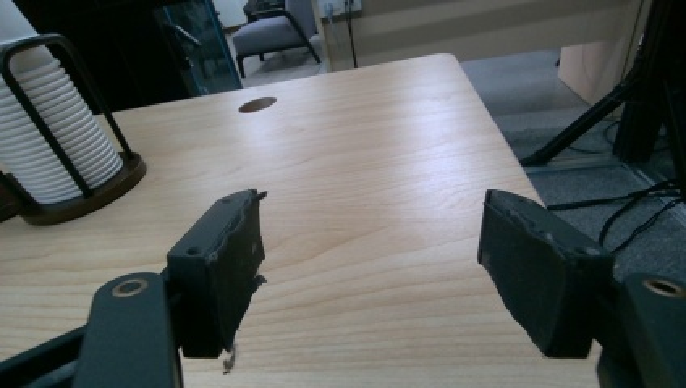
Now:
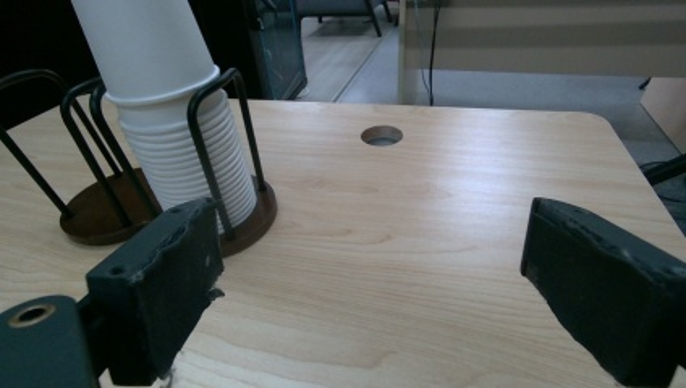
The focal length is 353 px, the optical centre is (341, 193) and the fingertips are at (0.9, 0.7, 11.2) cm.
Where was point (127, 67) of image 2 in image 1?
out of view
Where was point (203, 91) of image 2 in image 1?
[11, 46]
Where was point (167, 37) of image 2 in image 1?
out of view
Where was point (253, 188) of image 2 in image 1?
[118, 157]
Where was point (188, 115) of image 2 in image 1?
[2, 73]
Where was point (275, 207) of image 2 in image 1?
[143, 171]
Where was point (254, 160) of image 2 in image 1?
[118, 137]
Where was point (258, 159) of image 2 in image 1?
[121, 135]
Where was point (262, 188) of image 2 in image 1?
[131, 157]
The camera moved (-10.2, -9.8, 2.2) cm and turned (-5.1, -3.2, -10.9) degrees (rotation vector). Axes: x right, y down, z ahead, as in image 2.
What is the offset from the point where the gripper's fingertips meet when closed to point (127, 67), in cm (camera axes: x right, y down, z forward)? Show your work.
Match in image 1: out of view, so can't triangulate
Depth by eye ≈ 20.6 cm
Right of the camera ≈ -12.7 cm
Down from the camera ≈ -7.5 cm
From the fingertips = (right, down, depth) − fingertips = (-12.7, -7.5, 20.6) − (0.9, 0.7, 11.2) = (-13.6, -8.2, 9.4) cm
Is that point where the fingertips would close? no
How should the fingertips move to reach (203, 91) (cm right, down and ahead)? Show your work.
Match in image 1: (11, 46)
Lens distortion: small
Corrected for the turn = (11, 46) rotated by (5.1, 3.2, 10.9) degrees = (67, -43)
Parallax in x = 67 − 203 = -136 px
Pixels from centre = 67 − 341 = -274 px
Depth = (focal length × move right − pixels from centre × move ahead) / parallax = (353 × (-10.2) − (-274) × 2.2) / (-136) = (-3600.6 − (-602.8)) / (-136) = -2997.8 / (-136) = 22.0 cm
Right of the camera = (x − centre x) × depth / focal length = (203 − 341) × 22.0 / 353 = -8.6 cm
Down from the camera = (y − centre y) × depth / focal length = (91 − 193) × 22.0 / 353 = -6.4 cm
From the fingertips = (right, down, depth) − fingertips = (-8.6, -6.4, 22.0) − (0.9, 0.7, 11.2) = (-9.5, -7.1, 10.8) cm
Is that point where the fingertips would close? no
